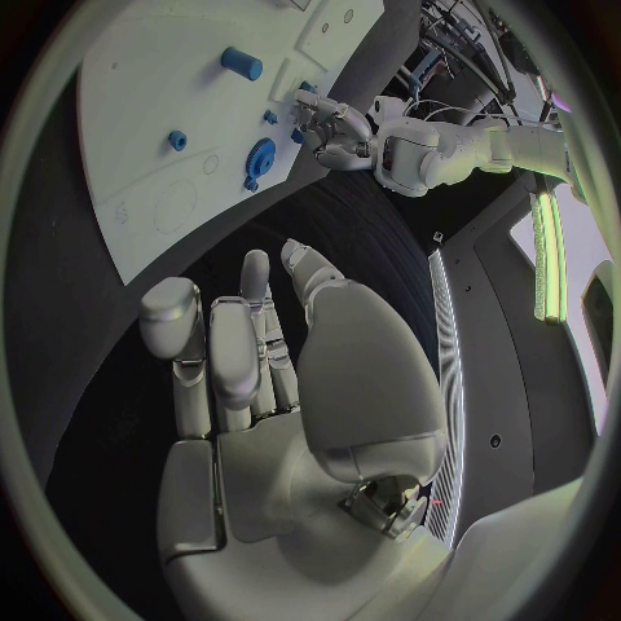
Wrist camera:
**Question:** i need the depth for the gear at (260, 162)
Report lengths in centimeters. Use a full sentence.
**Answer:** The distance between the lens and the gear at (260, 162) is 23.5cm.

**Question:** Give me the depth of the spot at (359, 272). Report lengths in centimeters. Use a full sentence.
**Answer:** Seen from the camera, the spot at (359, 272) lies at a depth of 114.9cm.

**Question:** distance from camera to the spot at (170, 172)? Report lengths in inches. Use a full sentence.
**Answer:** Along the camera's viewing axis, the spot at (170, 172) is 5.0in out.

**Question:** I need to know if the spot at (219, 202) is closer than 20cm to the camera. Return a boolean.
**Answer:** False

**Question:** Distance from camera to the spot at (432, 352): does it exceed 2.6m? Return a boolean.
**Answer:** False

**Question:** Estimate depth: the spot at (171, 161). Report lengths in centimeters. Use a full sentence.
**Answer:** The range from the camera to the spot at (171, 161) is 11.1cm.

